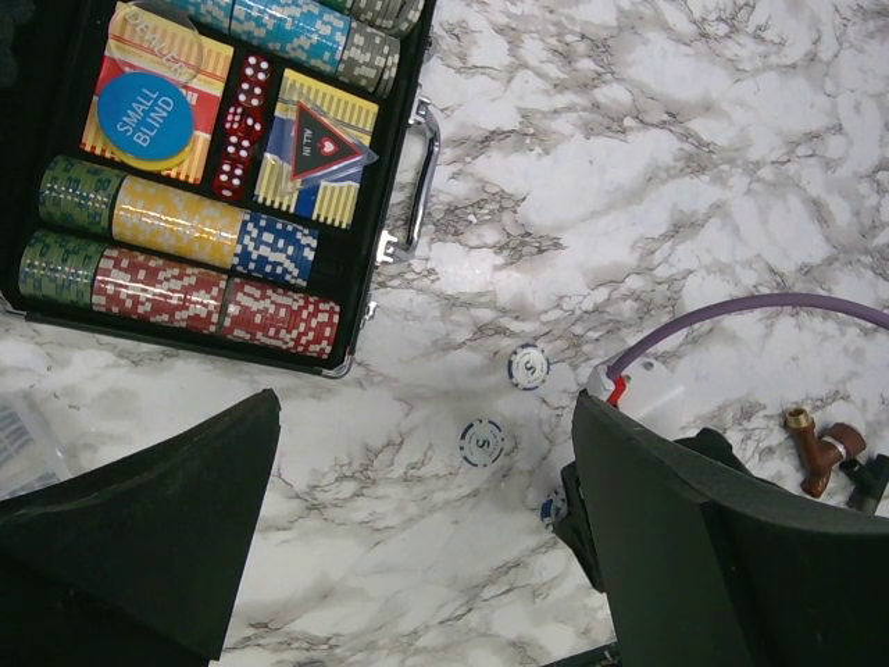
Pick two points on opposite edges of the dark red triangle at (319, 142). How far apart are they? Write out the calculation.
True span ~ 3.9 cm
Endpoints: (295, 140), (355, 145)
Span in pixels = sqrt((355 - 295)**2 + (145 - 140)**2) = 60 px
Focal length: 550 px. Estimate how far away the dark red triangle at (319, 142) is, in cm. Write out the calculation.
Depth = focal length * true span / span in pixels = 550 * 3.9 / 60 = 35.8 cm
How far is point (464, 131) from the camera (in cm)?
43.7
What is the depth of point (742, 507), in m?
0.07
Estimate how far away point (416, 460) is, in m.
0.43
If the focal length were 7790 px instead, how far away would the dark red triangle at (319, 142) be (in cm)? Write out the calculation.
Depth = focal length * true span / span in pixels = 7790 * 3.9 / 60 = 506.4 cm
